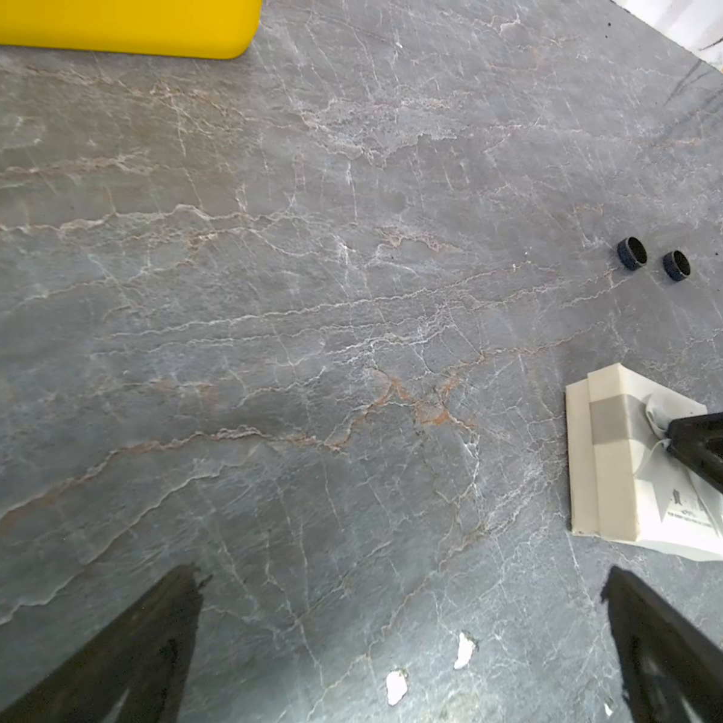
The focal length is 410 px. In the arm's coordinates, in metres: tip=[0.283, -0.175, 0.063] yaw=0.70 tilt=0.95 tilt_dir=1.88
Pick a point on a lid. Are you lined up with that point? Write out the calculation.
Lid: at (620, 475)
Spot straight below the gripper: (328, 568)
Offset right in the picture ≈ 0.121 m
Offset up in the picture ≈ 0.032 m
Picture right, in the arm's axes = (cos(yaw), sin(yaw)) = (cos(0.70), sin(0.70)) = (0.765, 0.644)
Picture up, in the arm's axes = (-sin(yaw), cos(yaw)) = (-0.644, 0.765)
Move = offset right · picture right + offset up · picture up = 0.121 · (0.765, 0.644) + 0.032 · (-0.644, 0.765) = (0.072, 0.102) m
Target = tip + move = (0.283, -0.175) + (0.072, 0.102) = (0.355, -0.073) m
Distance to move = √(0.072² + 0.102²) = 0.125 m
Lined up (within 0.02 m)? 0.125 ≥ 0.02, so no
